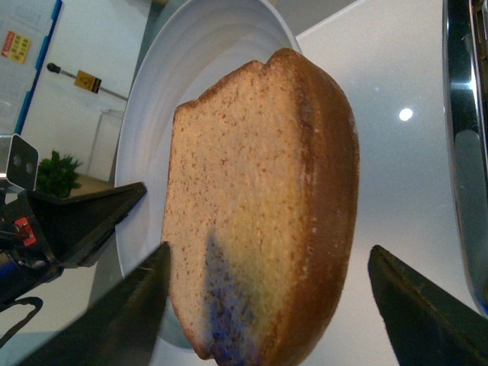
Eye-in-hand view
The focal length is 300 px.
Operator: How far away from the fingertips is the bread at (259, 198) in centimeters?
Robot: 2.1 cm
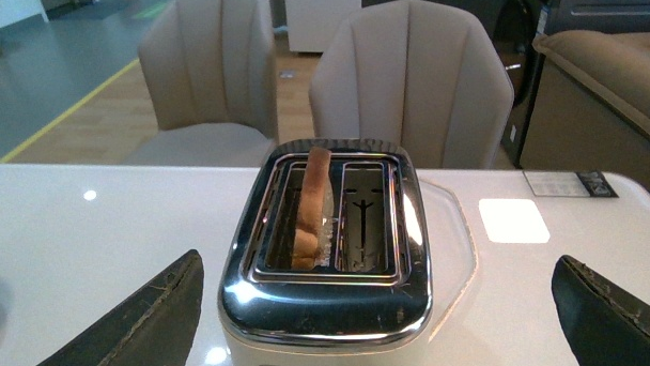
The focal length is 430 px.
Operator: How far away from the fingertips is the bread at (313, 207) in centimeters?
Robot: 23.2 cm
